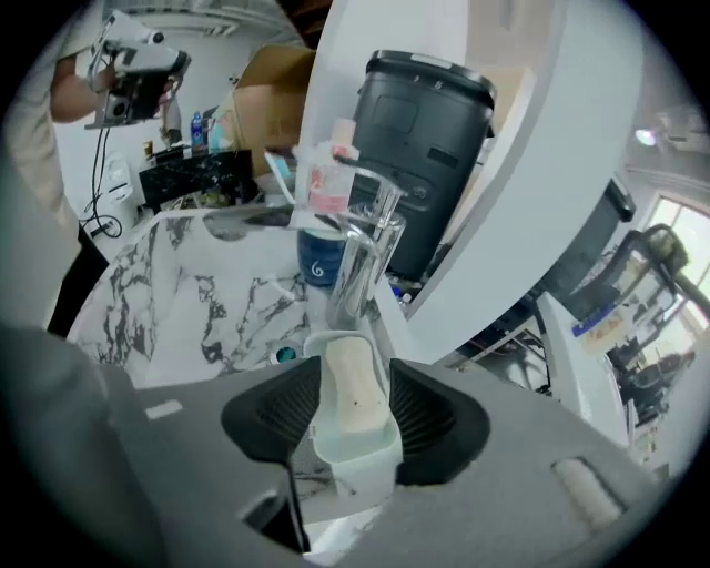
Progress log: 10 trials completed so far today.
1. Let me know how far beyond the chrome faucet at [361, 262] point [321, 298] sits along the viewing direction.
88 mm.
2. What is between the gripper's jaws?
A pale green dish with a whitish bar in it
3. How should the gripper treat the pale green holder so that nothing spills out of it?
Keep it level and squeeze gently
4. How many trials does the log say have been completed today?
The log says 10 trials have been completed.
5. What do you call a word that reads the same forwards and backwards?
A word that reads the same in both directions is called a palindrome.
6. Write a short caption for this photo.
A wrist camera looks out over a marble-patterned sink area in a cluttered workspace.
